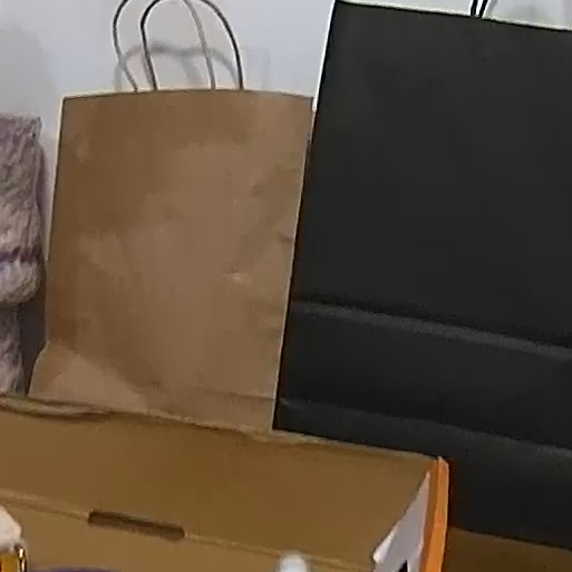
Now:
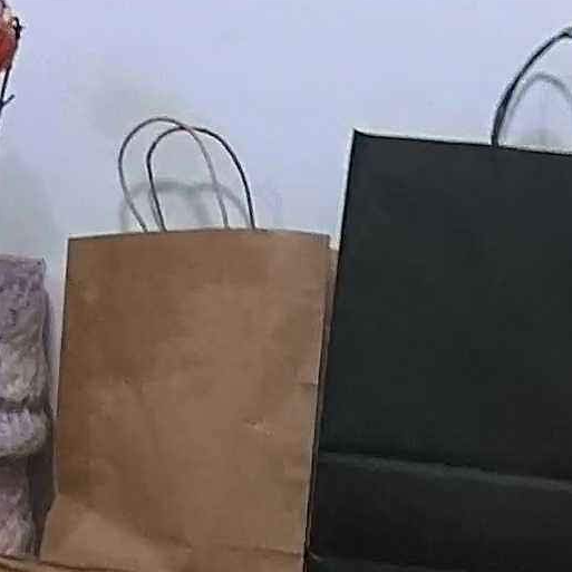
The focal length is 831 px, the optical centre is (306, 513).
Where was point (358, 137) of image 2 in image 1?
[339, 5]
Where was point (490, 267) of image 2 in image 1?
[462, 132]
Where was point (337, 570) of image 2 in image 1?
[305, 414]
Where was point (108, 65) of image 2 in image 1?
out of view
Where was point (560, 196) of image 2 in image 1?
[535, 69]
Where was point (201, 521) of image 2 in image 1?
[179, 366]
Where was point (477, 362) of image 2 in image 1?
[446, 222]
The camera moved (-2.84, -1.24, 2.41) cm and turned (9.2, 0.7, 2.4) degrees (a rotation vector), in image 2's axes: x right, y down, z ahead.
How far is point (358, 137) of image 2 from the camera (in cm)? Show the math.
In image 1: (339, 5)
Lens distortion: too large to triangulate
Depth by eye ≈ 47.6 cm
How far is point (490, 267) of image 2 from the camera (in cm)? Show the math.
In image 1: (462, 132)
Lens distortion: too large to triangulate
Depth by eye ≈ 47.3 cm
